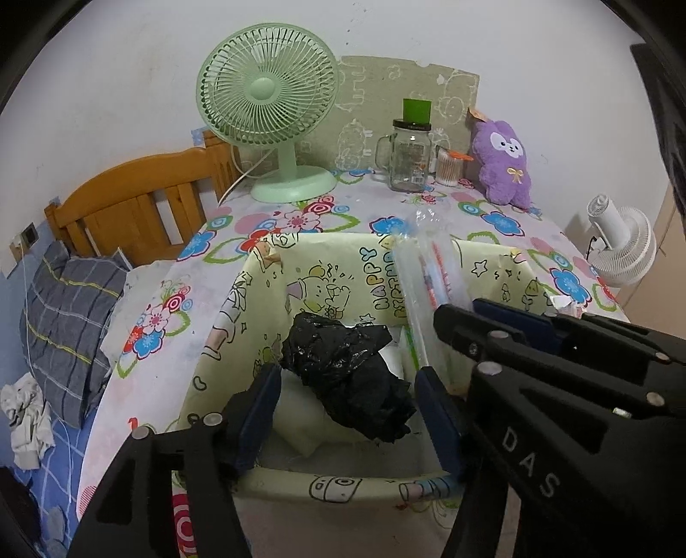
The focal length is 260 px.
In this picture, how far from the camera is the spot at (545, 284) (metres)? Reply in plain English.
The depth is 0.29 metres.
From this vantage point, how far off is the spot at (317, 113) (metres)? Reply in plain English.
0.32 metres from the camera.
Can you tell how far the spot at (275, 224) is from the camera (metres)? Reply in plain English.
Depth: 0.39 metres.
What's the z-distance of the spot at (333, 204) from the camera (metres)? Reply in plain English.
About 0.43 metres.
